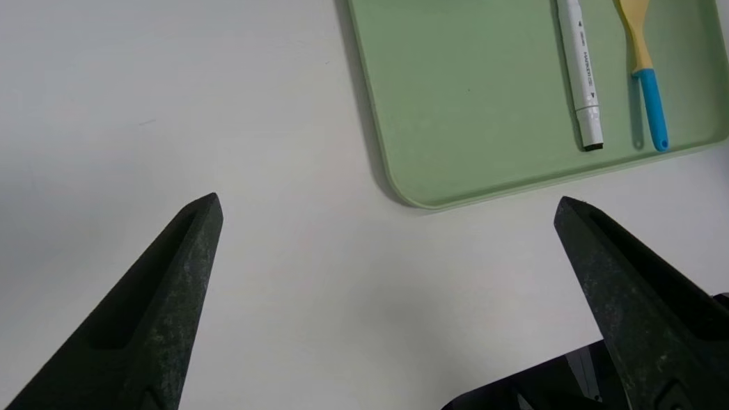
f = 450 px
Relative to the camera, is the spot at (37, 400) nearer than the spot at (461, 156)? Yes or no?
yes
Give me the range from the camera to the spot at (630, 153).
That's 41.0 centimeters.
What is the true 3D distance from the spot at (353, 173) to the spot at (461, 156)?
Looks like 8.9 centimeters.
